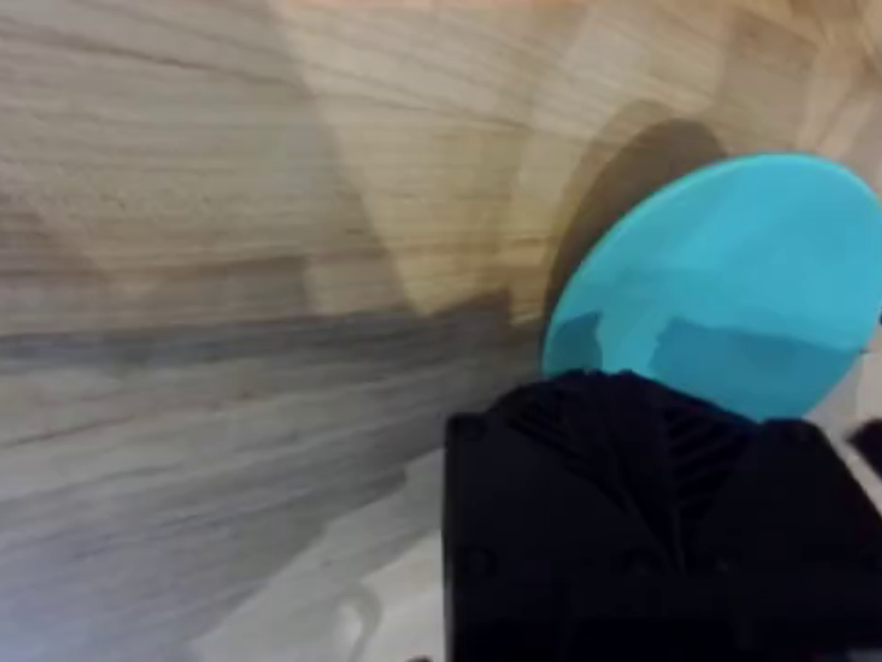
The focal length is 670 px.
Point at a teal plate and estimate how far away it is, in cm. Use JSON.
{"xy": [724, 293], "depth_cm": 16.9}
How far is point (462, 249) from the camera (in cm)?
16.5
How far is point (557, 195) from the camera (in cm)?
18.1
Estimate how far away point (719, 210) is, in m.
0.155
